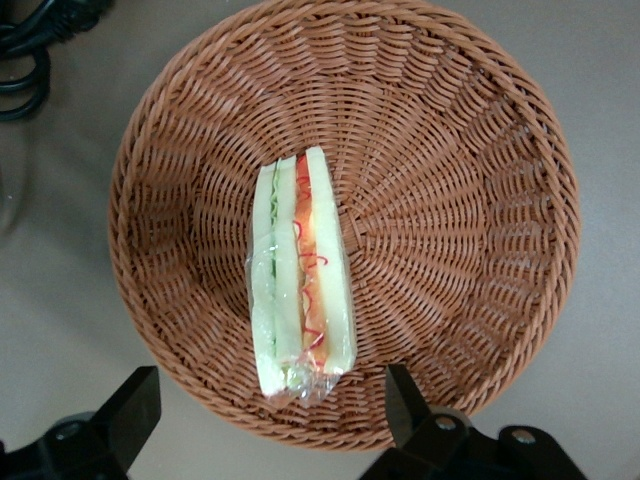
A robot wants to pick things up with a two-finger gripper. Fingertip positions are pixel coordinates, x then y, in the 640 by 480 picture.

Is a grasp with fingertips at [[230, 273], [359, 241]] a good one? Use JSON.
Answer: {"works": true}

